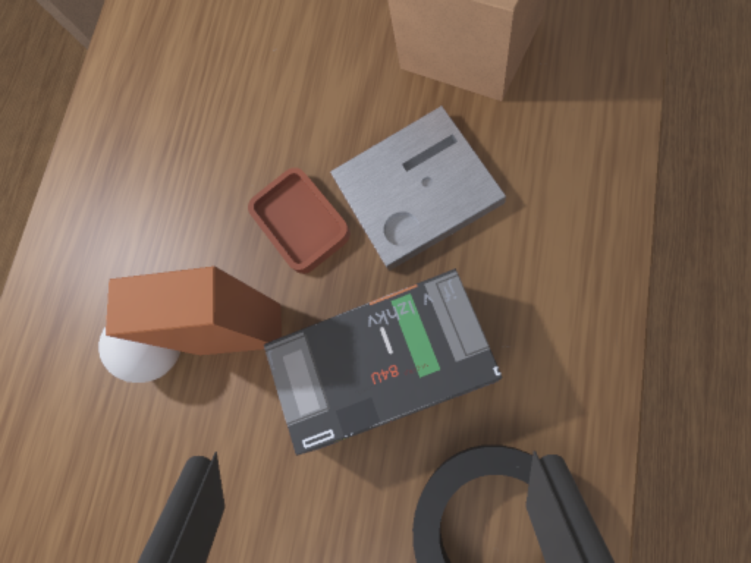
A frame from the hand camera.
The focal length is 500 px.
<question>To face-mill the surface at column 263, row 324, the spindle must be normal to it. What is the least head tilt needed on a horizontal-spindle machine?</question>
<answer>0 deg</answer>
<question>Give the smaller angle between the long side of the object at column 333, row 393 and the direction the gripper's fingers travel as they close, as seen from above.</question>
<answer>20 deg</answer>
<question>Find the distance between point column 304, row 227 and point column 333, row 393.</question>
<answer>145 mm</answer>
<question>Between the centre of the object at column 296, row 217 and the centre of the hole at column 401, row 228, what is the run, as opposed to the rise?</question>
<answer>87 mm</answer>
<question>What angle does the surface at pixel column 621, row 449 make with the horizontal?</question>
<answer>0 deg</answer>
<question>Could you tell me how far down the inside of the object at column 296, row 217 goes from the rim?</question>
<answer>8 mm</answer>
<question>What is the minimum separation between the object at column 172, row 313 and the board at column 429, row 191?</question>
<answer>87 mm</answer>
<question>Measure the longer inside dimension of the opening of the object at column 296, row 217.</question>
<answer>69 mm</answer>
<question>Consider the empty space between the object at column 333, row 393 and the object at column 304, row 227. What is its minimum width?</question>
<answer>54 mm</answer>
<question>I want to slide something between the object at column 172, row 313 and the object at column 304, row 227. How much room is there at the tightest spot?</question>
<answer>29 mm</answer>
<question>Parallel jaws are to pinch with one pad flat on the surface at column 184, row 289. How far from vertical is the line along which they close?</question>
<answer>0 deg</answer>
